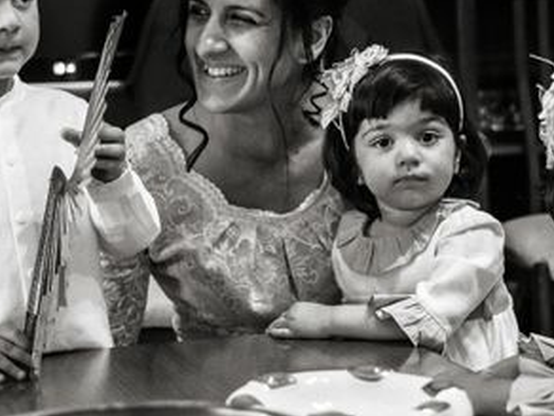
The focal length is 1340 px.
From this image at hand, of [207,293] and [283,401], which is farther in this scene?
[207,293]

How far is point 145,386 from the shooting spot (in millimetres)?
1435

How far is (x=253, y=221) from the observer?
203 cm

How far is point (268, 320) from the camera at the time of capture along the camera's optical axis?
6.61 ft

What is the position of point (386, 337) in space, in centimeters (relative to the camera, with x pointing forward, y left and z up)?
(169, -14, -16)

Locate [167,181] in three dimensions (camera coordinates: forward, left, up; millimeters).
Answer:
(2091, 171, 42)

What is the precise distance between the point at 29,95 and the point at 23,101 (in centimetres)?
2

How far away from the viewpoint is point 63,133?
1.51 m

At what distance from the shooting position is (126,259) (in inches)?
80.0

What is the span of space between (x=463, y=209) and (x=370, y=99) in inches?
7.8

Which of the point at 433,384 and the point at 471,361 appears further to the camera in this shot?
the point at 471,361

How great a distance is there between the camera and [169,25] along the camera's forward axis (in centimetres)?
302

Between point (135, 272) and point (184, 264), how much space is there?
84 millimetres

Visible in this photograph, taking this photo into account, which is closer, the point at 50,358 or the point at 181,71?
the point at 50,358

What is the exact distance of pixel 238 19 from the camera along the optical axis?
1.99 metres

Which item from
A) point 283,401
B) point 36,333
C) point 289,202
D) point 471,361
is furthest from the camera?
point 289,202

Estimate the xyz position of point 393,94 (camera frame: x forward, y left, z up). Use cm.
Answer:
(180, -16, 15)

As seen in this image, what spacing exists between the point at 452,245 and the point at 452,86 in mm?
222

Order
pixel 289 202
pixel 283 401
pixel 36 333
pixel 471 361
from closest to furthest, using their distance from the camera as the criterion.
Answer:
pixel 283 401 → pixel 36 333 → pixel 471 361 → pixel 289 202

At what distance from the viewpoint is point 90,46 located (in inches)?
156

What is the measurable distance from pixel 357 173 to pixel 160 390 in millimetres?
644

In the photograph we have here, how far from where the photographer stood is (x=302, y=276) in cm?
202

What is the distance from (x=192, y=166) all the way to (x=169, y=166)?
0.04 meters
